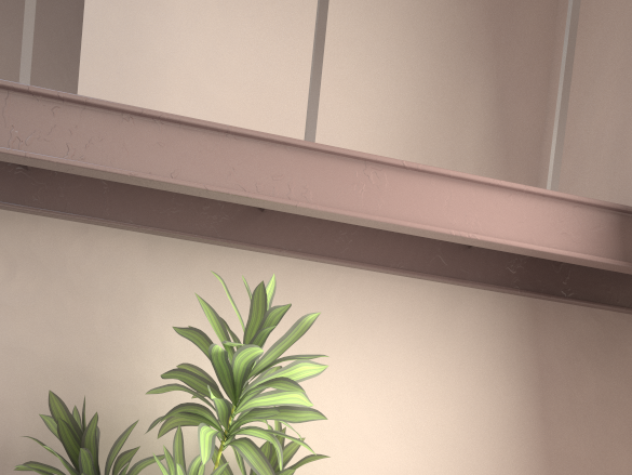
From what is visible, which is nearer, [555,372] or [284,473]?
[284,473]

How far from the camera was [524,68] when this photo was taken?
4555mm

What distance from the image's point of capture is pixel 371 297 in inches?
161

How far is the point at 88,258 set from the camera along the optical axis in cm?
383

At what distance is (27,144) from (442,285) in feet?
5.82

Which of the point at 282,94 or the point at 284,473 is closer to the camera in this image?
the point at 284,473

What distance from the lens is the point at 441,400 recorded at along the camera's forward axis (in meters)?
4.08

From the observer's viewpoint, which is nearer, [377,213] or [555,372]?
[377,213]

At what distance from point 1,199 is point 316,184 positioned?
1209mm

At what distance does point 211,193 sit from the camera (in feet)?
10.7

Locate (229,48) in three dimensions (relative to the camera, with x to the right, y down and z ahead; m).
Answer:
(-0.33, -0.69, 4.23)

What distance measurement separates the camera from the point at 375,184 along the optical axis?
3.41 meters

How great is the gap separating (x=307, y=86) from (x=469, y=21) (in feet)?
2.50

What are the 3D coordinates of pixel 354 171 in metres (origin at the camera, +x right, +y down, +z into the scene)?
(0.13, -0.20, 3.40)

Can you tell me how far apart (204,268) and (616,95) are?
1664mm

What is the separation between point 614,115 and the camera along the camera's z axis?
3958 mm

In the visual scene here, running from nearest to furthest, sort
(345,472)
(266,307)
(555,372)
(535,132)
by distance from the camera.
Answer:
(266,307) → (345,472) → (555,372) → (535,132)

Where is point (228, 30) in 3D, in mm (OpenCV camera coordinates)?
(-337, -755, 4240)

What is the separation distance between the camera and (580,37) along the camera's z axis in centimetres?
437

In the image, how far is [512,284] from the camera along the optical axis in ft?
13.9

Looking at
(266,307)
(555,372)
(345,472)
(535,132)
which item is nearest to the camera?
(266,307)

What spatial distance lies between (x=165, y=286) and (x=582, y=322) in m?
1.79

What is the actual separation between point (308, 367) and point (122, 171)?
2.81ft
